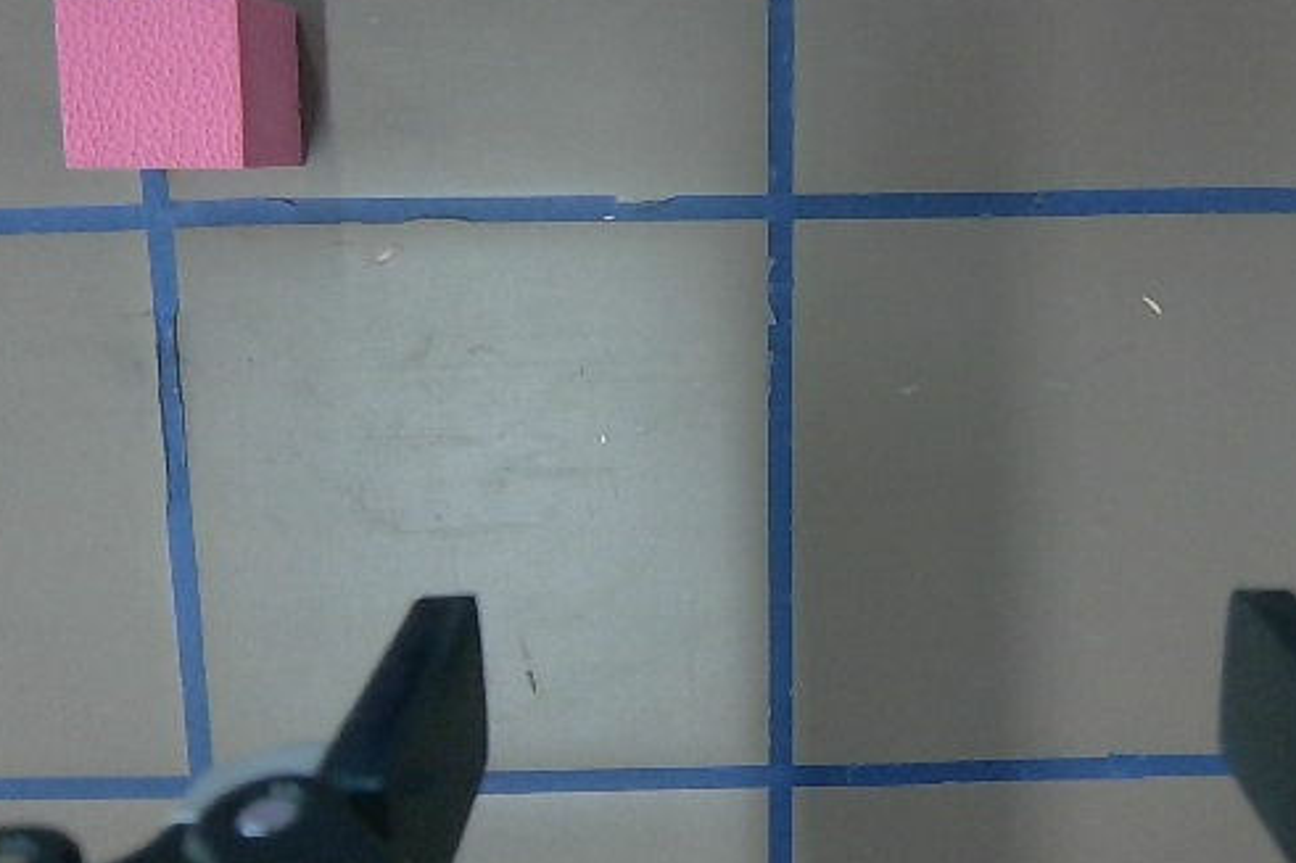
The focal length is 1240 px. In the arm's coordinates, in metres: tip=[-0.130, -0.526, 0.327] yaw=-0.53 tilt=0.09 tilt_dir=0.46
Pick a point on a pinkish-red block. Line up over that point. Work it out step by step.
Pinkish-red block: at (175, 75)
Where the gripper would land: (773, 300)
Error right in the picture ≈ -0.199 m
Error up in the picture ≈ 0.087 m
Picture right, in the arm's axes = (cos(yaw), sin(yaw)) = (cos(-0.53), sin(-0.53)) = (0.863, -0.506)
Picture up, in the arm's axes = (-sin(yaw), cos(yaw)) = (0.506, 0.863)
Move = error right × picture right + error up × picture up = -0.199 × (0.863, -0.506) + 0.087 × (0.506, 0.863) = (-0.128, 0.176) m
Goal = tip + move = (-0.130, -0.526) + (-0.128, 0.176) = (-0.258, -0.350) m
Distance to move = √((-0.128)² + 0.176²) = 0.218 m
Lined up before moving (within 0.02 m)? 0.218 ≥ 0.02, so no
